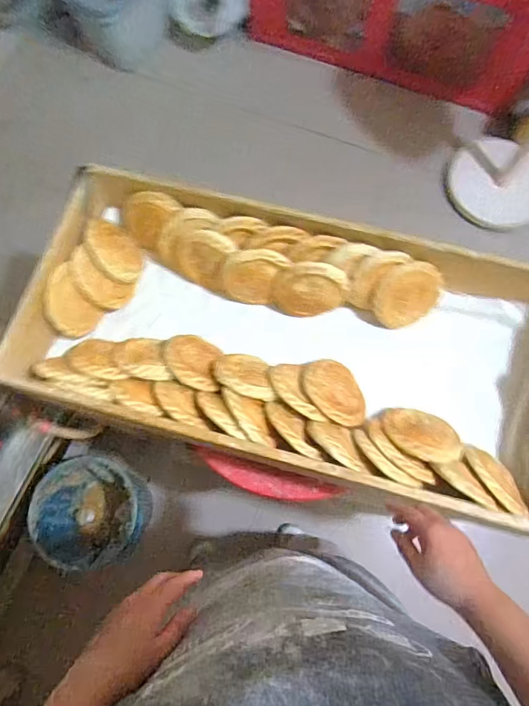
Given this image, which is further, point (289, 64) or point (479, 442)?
point (289, 64)

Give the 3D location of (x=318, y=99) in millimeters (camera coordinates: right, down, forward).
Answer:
(218, -1021, 1879)

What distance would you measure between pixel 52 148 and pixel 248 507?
161.2 cm

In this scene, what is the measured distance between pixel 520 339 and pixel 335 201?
1399 mm

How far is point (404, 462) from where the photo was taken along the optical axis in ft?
2.33

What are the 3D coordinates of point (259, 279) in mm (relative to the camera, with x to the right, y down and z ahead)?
(-8, -133, 840)

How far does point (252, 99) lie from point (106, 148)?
2.167ft

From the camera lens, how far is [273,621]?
0.32m

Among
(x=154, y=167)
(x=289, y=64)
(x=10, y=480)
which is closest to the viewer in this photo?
(x=10, y=480)

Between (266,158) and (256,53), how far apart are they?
0.40m

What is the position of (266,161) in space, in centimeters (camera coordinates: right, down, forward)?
(0.7, -85.8, 208.5)

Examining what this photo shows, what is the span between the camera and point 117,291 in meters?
0.85

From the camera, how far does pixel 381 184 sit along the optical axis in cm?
194.7

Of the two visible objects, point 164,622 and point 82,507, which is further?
point 82,507

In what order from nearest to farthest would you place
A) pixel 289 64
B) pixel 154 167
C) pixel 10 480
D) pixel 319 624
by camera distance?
pixel 319 624
pixel 10 480
pixel 289 64
pixel 154 167

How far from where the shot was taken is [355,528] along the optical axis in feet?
4.04

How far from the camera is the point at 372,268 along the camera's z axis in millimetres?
799

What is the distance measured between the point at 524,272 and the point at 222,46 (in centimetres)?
155.9

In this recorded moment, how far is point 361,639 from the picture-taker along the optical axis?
0.848 ft

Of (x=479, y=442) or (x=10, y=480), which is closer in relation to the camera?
(x=479, y=442)

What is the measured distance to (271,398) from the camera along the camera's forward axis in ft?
2.52

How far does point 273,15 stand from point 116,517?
180.3 cm

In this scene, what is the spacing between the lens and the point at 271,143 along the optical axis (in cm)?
202.2
